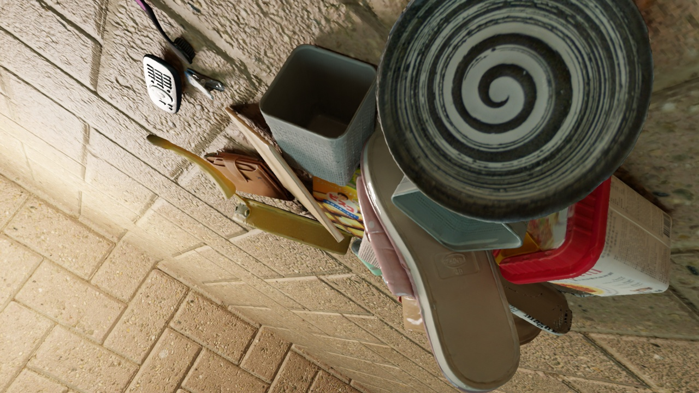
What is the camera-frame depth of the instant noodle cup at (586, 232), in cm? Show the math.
Edges: (496, 256), (670, 256)
Actual size across the line of sight ≈ 15.8 cm
Size in pixels = 670 - 496 = 174 px
Focal length ≈ 500 px
Depth = focal length * actual size / size in pixels = 500 * 15.8 / 174 = 45.4 cm
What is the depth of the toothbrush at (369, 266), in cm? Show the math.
Edges: (353, 238), (377, 276)
Actual size across the line of sight ≈ 7.8 cm
Size in pixels = sqrt((377 - 353)^2 + (276 - 238)^2) = 45 px
Depth = focal length * actual size / size in pixels = 500 * 7.8 / 45 = 86.7 cm
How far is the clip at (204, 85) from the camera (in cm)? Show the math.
Edges: (189, 68), (219, 91)
Actual size across the line of sight ≈ 4.9 cm
Size in pixels = sqrt((219 - 189)^2 + (91 - 68)^2) = 38 px
Depth = focal length * actual size / size in pixels = 500 * 4.9 / 38 = 64.5 cm
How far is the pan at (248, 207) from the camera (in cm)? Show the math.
Edges: (146, 139), (349, 246)
Actual size across the line of sight ≈ 34.6 cm
Size in pixels = sqrt((349 - 146)^2 + (246 - 139)^2) = 229 px
Depth = focal length * actual size / size in pixels = 500 * 34.6 / 229 = 75.5 cm
